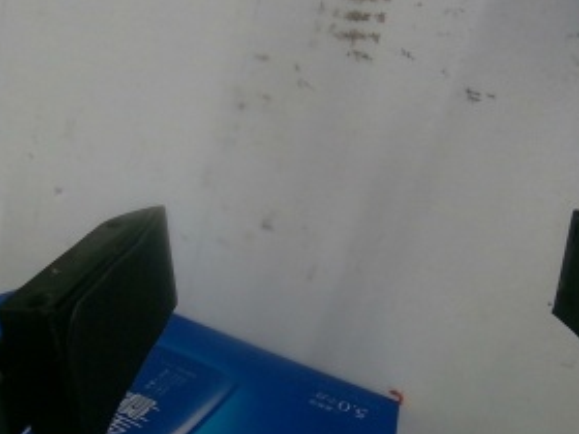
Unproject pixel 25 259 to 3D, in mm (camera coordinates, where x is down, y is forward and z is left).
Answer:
(31, 343, 193)

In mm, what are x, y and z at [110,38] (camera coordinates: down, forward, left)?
(-117, 299, 116)

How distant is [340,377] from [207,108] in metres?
0.19

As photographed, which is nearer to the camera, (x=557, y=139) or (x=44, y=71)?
(x=557, y=139)

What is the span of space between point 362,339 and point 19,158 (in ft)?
0.89

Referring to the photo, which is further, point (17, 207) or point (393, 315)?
point (17, 207)

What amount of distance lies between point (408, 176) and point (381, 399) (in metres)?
0.14

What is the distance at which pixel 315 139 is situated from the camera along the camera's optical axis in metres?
0.27

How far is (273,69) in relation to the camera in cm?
27.2

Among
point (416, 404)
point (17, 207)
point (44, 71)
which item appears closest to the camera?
point (416, 404)

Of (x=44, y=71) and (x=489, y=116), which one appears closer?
(x=489, y=116)

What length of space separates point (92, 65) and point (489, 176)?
26.3 cm

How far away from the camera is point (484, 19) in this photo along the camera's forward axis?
23.7 centimetres

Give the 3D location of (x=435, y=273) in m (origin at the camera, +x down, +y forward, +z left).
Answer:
(0.034, 0.262, -0.087)

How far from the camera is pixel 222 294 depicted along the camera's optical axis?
11.90 inches

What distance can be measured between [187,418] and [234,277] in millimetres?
100

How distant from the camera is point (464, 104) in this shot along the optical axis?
246 mm

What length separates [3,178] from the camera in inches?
13.31

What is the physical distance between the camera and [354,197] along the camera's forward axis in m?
0.27

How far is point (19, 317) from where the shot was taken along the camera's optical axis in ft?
0.21

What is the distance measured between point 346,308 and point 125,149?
7.08 inches

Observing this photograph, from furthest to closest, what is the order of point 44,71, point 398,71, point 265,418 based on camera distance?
point 44,71 > point 398,71 > point 265,418

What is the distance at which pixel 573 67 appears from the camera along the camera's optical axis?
0.23 m
